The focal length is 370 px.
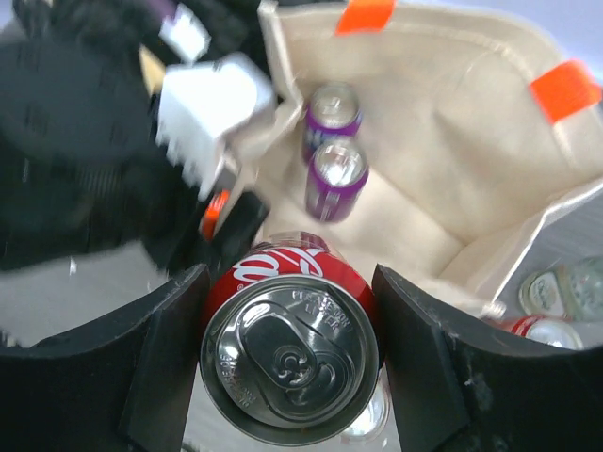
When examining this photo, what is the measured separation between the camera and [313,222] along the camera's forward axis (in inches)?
18.92

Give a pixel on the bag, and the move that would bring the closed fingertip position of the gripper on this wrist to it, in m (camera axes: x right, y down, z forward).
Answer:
(443, 141), offset (0.160, -0.113, 0.247)

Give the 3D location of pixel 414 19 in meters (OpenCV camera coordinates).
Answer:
(0.097, -0.173, 0.301)

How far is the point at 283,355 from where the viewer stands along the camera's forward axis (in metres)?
0.099

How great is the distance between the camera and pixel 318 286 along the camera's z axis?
107 millimetres

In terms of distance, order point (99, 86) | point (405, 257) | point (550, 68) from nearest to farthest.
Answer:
point (99, 86), point (550, 68), point (405, 257)

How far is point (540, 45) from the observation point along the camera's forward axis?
26.4cm

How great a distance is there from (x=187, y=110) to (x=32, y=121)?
81 mm

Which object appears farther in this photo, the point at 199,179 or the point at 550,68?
the point at 550,68

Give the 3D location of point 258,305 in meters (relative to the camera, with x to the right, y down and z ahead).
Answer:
(-0.010, 0.020, 0.100)

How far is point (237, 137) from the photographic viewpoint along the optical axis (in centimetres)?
21.9

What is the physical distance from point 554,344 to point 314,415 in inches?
14.38

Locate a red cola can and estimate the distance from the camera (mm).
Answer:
(287, 348), 100 mm

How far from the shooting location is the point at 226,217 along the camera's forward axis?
0.250 m

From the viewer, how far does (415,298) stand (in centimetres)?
10.5

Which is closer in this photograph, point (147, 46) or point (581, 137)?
point (581, 137)

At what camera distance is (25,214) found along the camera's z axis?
15.1 centimetres

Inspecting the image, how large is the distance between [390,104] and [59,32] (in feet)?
1.392

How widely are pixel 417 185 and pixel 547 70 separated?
21.6cm
